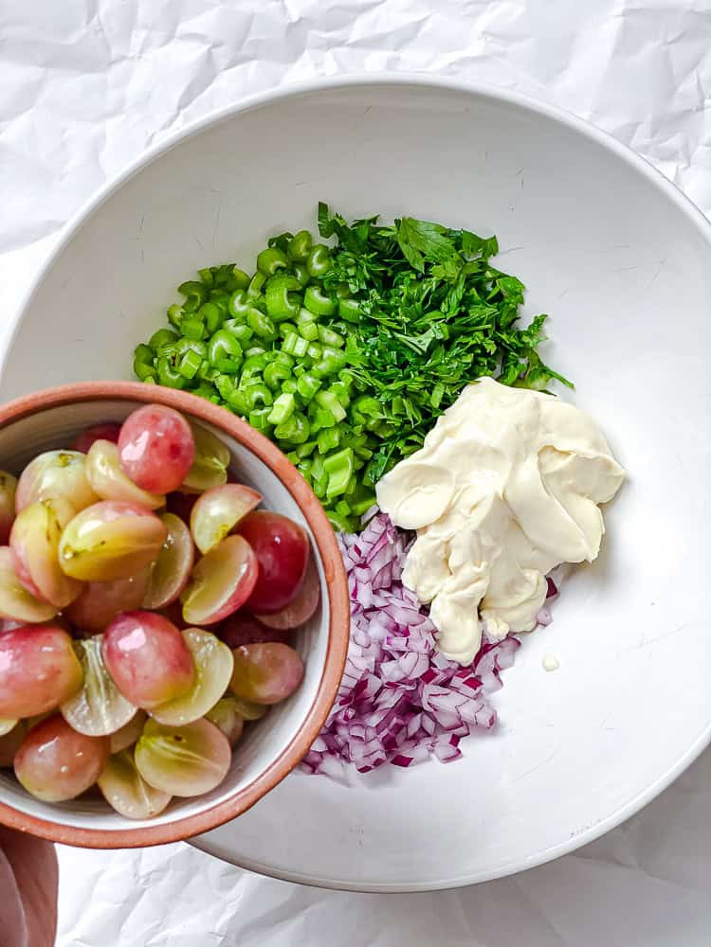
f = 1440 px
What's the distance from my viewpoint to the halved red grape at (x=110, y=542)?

Roughly 31.6 centimetres.

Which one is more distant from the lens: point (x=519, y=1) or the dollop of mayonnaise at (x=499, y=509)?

Point (x=519, y=1) is more distant.

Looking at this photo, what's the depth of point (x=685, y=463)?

Close to 44.4 centimetres.

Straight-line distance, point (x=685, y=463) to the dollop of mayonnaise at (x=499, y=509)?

I get 6.2 centimetres.

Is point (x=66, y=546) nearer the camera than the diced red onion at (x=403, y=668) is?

yes

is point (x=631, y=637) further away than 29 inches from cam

no

